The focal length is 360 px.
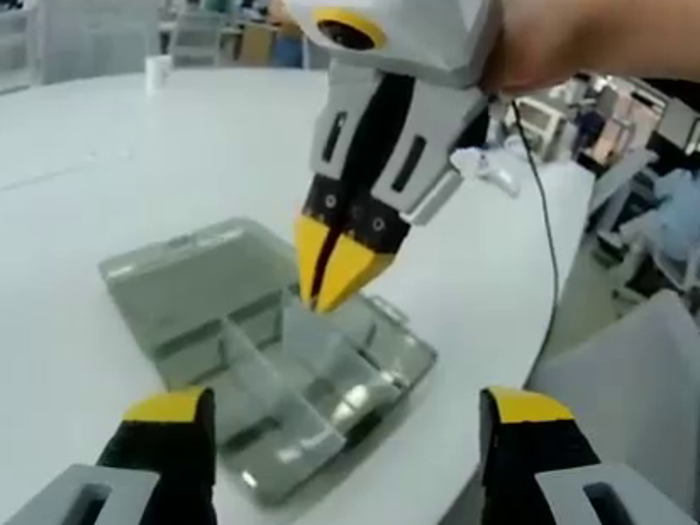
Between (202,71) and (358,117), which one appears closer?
(358,117)

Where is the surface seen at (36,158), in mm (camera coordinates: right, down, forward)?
(-487, -152, 382)

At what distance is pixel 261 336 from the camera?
274mm

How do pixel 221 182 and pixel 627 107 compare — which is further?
pixel 627 107

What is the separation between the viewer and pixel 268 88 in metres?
0.92

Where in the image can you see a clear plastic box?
[227, 390]

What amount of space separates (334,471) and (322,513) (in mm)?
33

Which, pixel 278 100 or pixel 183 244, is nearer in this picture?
pixel 183 244

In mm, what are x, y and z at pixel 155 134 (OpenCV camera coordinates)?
(-337, -217, 529)

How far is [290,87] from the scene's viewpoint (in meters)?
1.01

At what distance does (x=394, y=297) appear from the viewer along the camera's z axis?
36.6 centimetres

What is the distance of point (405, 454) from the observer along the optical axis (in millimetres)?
233

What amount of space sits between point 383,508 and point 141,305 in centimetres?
22.7

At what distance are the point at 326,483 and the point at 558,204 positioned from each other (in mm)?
857

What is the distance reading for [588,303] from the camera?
1.99 m

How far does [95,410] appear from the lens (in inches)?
7.32

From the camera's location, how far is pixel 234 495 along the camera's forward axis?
0.18 m

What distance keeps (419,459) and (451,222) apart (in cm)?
38.2
